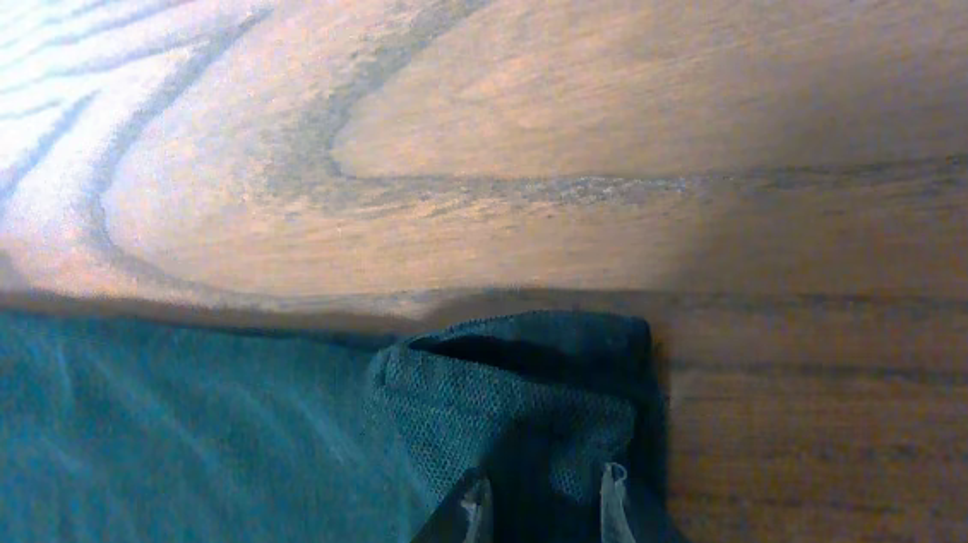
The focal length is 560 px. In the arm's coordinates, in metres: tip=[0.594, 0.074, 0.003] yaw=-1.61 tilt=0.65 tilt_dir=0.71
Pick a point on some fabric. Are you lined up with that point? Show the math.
Fabric: at (233, 463)
Where the gripper would land if lowered straight down: (556, 500)
Offset right in the picture: about -0.097 m
Offset up in the picture: about -0.006 m (measured parallel to the ground, though from here the point appears above the landing spot)
Picture right, in the arm's axes = (cos(yaw), sin(yaw)) = (cos(-1.61), sin(-1.61)) = (-0.039, -0.999)
Picture up, in the arm's axes = (-sin(yaw), cos(yaw)) = (0.999, -0.039)
Move = offset right * picture right + offset up * picture up = -0.097 * (-0.039, -0.999) + (-0.006) * (0.999, -0.039) = (-0.002, 0.097) m
Goal = tip + move = (0.594, 0.074) + (-0.002, 0.097) = (0.592, 0.171) m
Length of the move = sqrt((-0.002)^2 + 0.097^2) = 0.097 m
Lined up (within 0.02 m)? 0.097 >= 0.02, so no
